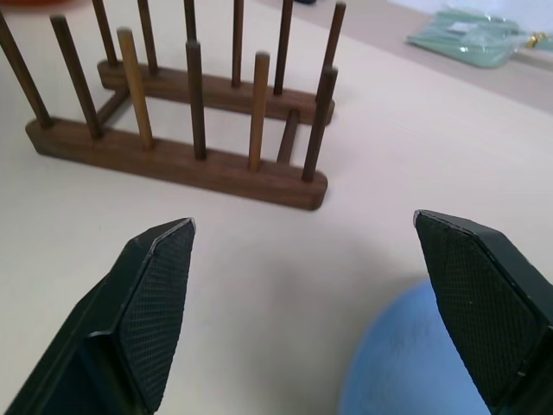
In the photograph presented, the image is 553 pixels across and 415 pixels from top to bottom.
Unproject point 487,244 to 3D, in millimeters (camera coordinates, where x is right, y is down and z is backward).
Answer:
(47, 8, -73)

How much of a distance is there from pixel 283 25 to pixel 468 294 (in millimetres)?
234

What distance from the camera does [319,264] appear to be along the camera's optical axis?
0.20 metres

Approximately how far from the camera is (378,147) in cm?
27.3

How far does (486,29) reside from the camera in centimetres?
42.4

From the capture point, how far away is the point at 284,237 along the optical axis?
20.6 cm

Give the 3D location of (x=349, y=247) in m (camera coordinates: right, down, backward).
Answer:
(0.047, 0.024, -0.205)

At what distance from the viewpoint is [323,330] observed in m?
0.17

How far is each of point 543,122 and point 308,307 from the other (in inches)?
12.76

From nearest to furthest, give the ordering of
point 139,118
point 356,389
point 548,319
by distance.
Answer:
1. point 548,319
2. point 356,389
3. point 139,118

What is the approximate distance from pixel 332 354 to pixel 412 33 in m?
0.45

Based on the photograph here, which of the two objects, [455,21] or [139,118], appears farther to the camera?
[455,21]

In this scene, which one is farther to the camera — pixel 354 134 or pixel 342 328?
pixel 354 134

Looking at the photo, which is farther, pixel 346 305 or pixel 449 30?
pixel 449 30

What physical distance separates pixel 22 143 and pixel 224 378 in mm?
224

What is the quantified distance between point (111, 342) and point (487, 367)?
0.07 meters

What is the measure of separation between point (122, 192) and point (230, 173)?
0.234 feet

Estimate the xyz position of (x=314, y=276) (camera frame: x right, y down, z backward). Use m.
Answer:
(0.024, 0.038, -0.190)

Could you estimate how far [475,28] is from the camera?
1.381 ft

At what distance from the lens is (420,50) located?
1.410 feet

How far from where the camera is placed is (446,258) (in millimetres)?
86

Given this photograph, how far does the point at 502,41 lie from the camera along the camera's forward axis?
0.44 meters

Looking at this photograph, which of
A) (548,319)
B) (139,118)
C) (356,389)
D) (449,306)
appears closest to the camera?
(548,319)
